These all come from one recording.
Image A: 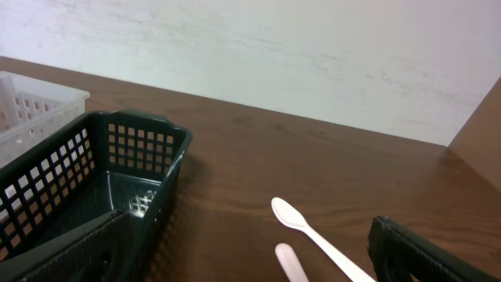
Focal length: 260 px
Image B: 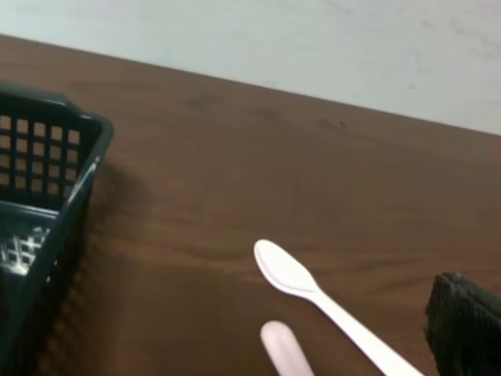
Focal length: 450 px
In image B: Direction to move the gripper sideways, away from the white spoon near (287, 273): left.
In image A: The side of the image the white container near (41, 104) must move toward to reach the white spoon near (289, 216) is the right.
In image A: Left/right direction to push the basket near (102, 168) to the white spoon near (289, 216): right.
